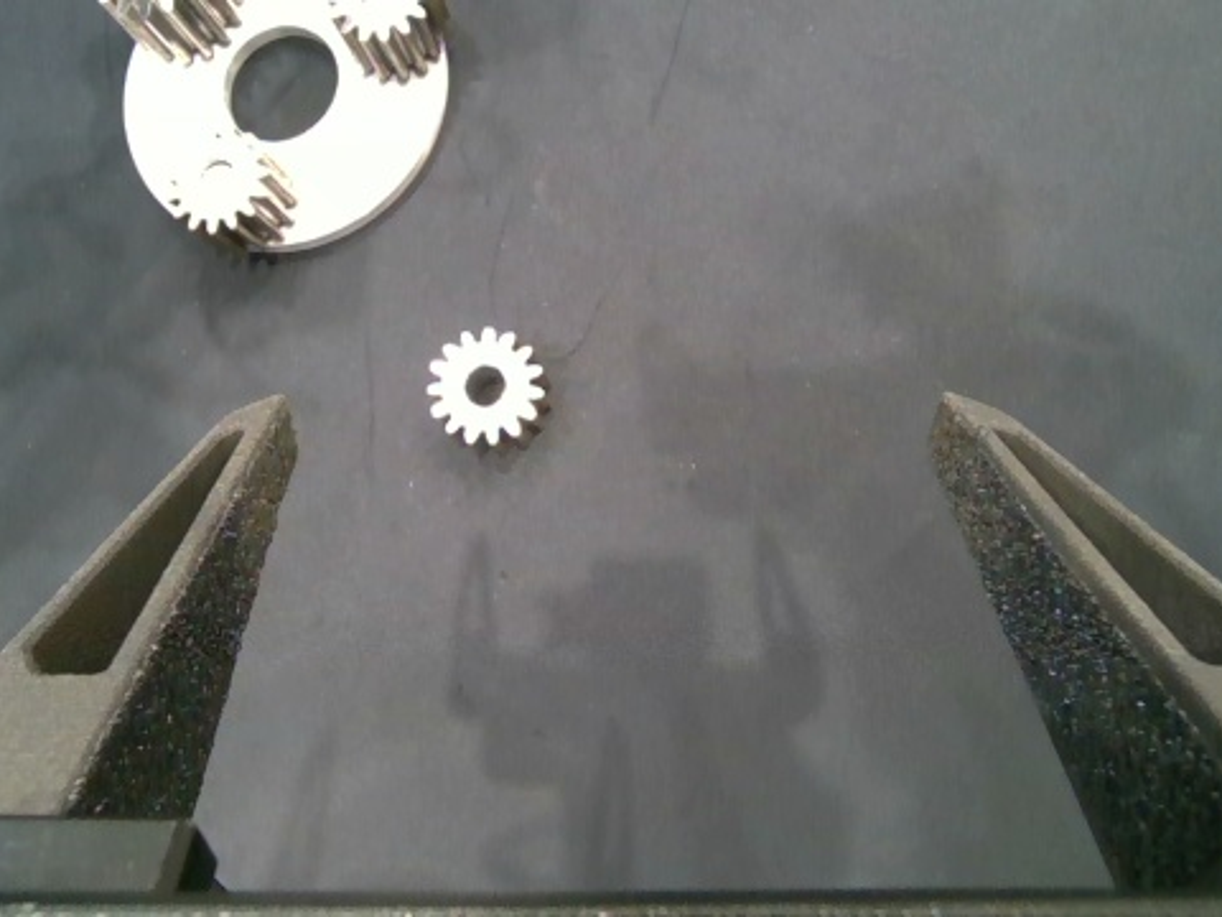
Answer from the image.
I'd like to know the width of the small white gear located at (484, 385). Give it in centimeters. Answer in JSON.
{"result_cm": 4.0}
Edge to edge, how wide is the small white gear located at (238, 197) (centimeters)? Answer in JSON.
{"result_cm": 3.8}
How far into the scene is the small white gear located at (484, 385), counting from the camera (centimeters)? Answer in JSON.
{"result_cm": 29.9}
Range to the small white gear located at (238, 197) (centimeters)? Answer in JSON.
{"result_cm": 31.3}
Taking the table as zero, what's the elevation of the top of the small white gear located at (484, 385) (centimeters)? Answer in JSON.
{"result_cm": 2.6}
